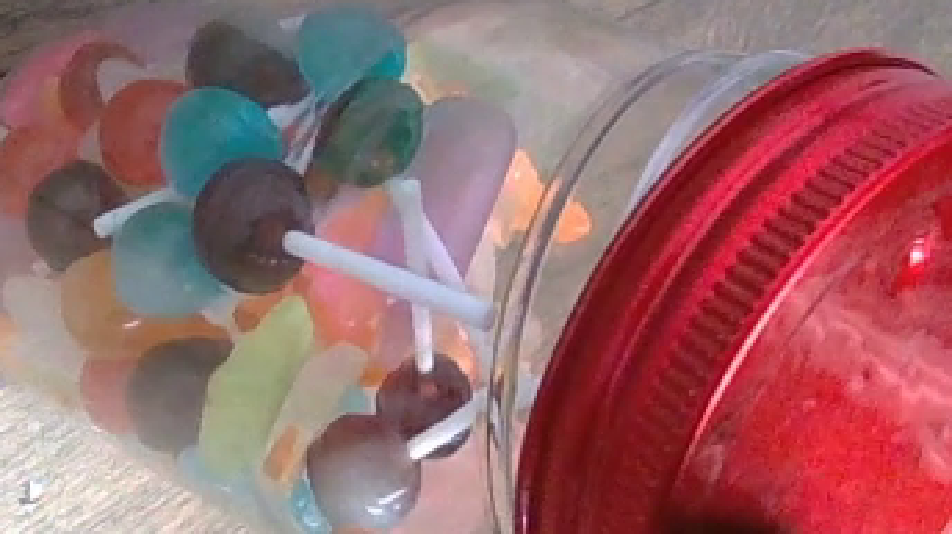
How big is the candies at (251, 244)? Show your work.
True span ≈ 1.5 cm
Edge pixels: (251, 159), (251, 294)
Span in pixels = 294 - 159 = 135 px
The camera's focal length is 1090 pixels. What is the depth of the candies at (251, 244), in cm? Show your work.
Depth = focal length * true span / span in pixels = 1090 * 1.5 / 135 = 12.1 cm
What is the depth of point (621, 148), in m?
0.09
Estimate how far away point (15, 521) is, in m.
0.19
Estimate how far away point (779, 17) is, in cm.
34.2
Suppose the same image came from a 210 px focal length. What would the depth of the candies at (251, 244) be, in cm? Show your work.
Depth = focal length * true span / span in pixels = 210 * 1.5 / 135 = 2.3 cm
